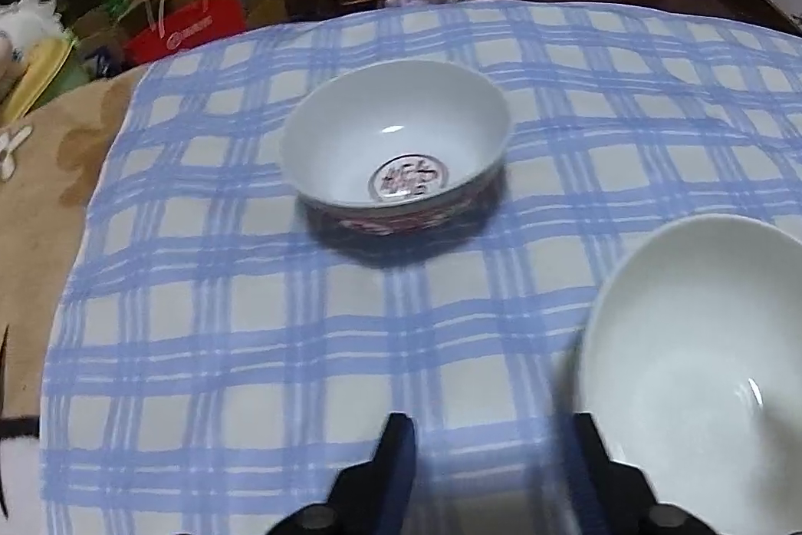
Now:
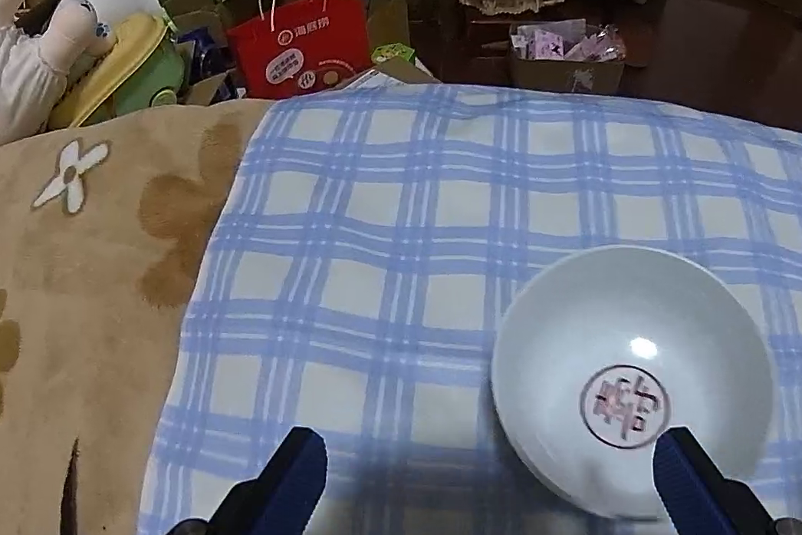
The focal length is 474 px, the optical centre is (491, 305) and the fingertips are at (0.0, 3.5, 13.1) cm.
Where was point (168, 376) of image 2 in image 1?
[75, 249]
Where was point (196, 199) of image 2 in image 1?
[98, 137]
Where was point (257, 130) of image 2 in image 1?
[141, 79]
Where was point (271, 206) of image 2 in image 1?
[151, 121]
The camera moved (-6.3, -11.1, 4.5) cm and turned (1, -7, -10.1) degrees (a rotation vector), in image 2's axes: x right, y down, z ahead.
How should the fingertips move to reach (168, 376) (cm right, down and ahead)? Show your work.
In image 1: (75, 249)
Lens distortion: too large to triangulate
Estimated depth ≈ 19.8 cm
Right of the camera ≈ -16.5 cm
Down from the camera ≈ 3.6 cm
From the fingertips = (right, down, depth) - fingertips = (-16.5, 3.6, 19.8) - (0.0, 3.5, 13.1) = (-16.5, 0.1, 6.7) cm
If I closed now, would that point be between the fingertips? no
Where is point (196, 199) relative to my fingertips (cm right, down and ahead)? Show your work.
In image 1: (98, 137)
Lens distortion: too large to triangulate
Estimated depth ≈ 25.0 cm
Right of the camera ≈ -18.5 cm
Down from the camera ≈ -6.6 cm
From the fingertips = (right, down, depth) - fingertips = (-18.5, -6.6, 25.0) - (0.0, 3.5, 13.1) = (-18.5, -10.1, 11.9) cm
If I closed now, would that point be between the fingertips? no
